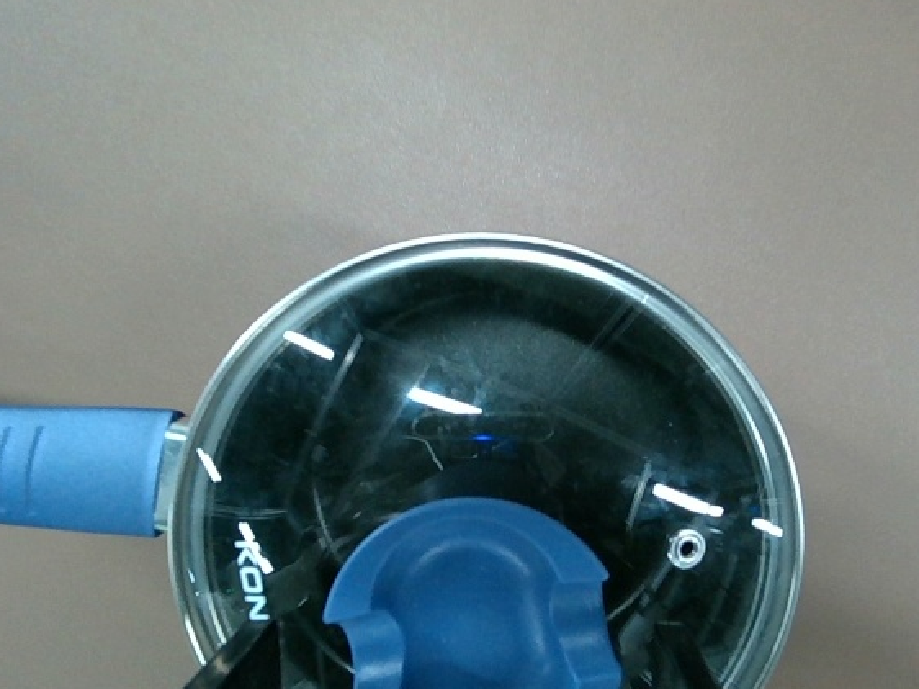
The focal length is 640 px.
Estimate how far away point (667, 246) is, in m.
0.245
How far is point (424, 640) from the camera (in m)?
0.135
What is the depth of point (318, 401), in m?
0.175
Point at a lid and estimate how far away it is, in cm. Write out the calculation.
Pixel: (501, 367)
Edge pixels: (175, 507), (798, 507)
Size in the image = 798 − 175 = 623 px
Physical size ≈ 16.9 cm
Distance from the camera = focal length × physical size / size in the image = 640 × 16.9 / 623 = 17.4 cm
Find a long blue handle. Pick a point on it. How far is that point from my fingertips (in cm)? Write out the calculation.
Where the fingertips would meet: pixel (468, 634), depth ≈ 16.4 cm
Long blue handle: pixel (62, 468), depth ≈ 17.4 cm
Ahead = object depth − fingertip depth = 17.4 − 16.4 = 1.0 cm
Right of the fingertips ≈ -11.4 cm
Down from the fingertips ≈ -4.2 cm
Straight-line distance = √(ahead² + right² + down²) = √(1.0² + (-11.4)² + (-4.2)²) = 12.2 cm
